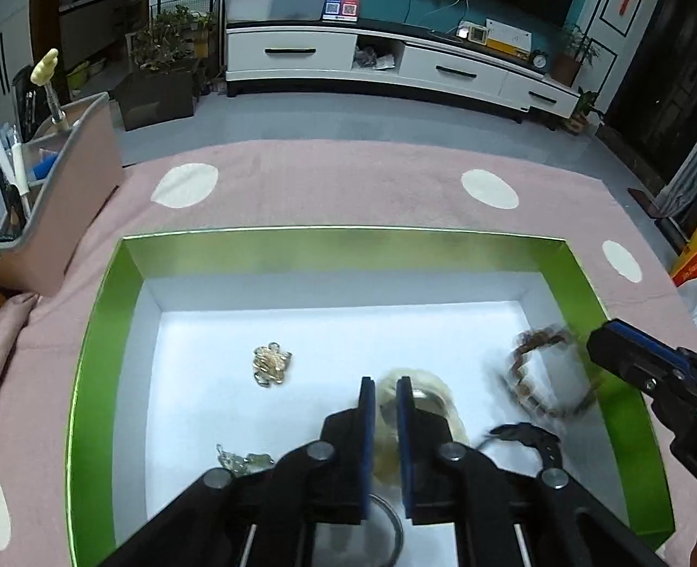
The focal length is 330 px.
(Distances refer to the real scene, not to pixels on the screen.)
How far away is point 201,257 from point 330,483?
0.138m

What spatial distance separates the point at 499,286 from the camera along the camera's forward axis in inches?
8.75

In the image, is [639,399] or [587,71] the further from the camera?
[587,71]

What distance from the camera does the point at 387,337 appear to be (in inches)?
8.33

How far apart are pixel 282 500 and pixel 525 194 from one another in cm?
39.7

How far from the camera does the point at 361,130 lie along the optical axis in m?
1.289

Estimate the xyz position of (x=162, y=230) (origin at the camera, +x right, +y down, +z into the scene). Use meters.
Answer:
(-0.160, -0.046, 0.250)

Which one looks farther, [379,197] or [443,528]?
[379,197]

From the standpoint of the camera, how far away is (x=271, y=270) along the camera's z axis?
7.24 inches

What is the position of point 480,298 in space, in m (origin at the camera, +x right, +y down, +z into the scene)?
(0.096, 0.010, 0.231)

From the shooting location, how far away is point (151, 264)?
0.165 metres

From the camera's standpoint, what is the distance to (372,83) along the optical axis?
147.7 cm

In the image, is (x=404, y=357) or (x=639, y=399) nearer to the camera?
(x=639, y=399)

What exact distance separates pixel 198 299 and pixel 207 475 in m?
0.147

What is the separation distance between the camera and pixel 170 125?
1.217m

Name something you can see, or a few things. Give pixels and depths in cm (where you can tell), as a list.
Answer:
- cream watch [437, 392]
- green box [100, 337]: 12.4 cm

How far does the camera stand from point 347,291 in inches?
8.12

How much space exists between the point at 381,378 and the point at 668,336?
13.63 inches
